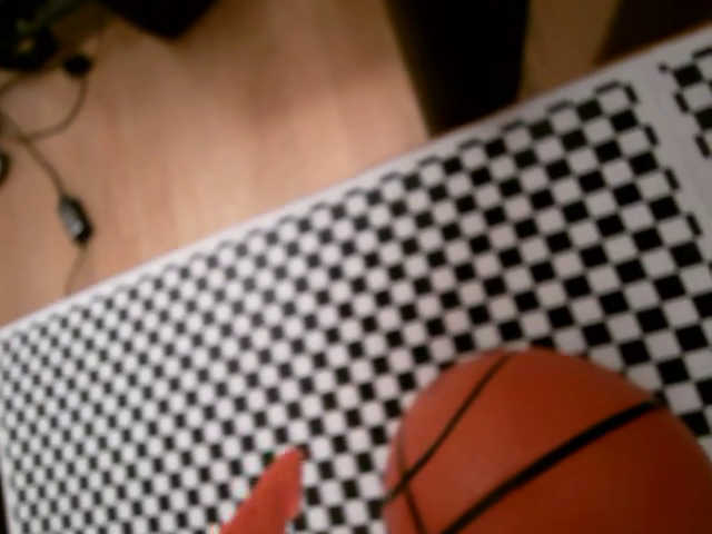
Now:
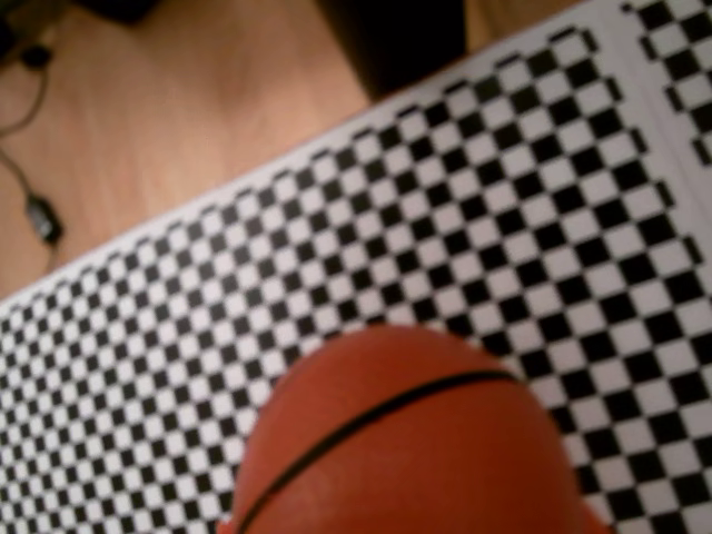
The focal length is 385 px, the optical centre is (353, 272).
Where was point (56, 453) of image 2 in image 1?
[129, 431]
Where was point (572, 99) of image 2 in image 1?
[615, 143]
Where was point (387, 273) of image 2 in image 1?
[446, 282]
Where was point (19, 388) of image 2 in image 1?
[98, 371]
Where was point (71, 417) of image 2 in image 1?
[148, 399]
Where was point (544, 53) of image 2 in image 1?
[591, 102]
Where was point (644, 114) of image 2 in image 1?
[677, 158]
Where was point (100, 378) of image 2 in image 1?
[178, 364]
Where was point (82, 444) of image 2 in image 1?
[157, 423]
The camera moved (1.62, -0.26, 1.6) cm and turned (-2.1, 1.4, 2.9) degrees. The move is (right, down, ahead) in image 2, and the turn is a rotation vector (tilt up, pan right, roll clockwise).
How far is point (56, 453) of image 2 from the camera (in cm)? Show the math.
Match in image 1: (129, 431)
Lens distortion: small
Without the rotation = (129, 431) rotated by (2.1, -1.4, -2.9) degrees = (128, 428)
Shift in x = 128 − 56 = 72 px
Pixels from centre = 128 − 353 = -225 px
Depth = (focal length × move right − pixels from centre × move ahead) / shift = (385 × 1.62 − (-225) × 1.6) / 72 = (623.7 − (-360)) / 72 = 983.7 / 72 = 13.7 cm
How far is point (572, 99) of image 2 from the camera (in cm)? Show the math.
Match in image 1: (615, 143)
Lens distortion: small
Without the rotation = (615, 143) rotated by (2.1, -1.4, -2.9) degrees = (598, 116)
Shift in x = 598 − 572 = 26 px
Pixels from centre = 598 − 353 = 245 px
Depth = (focal length × move right − pixels from centre × move ahead) / shift = (385 × 1.62 − 245 × 1.6) / 26 = (623.7 − 392) / 26 = 231.7 / 26 = 8.9 cm
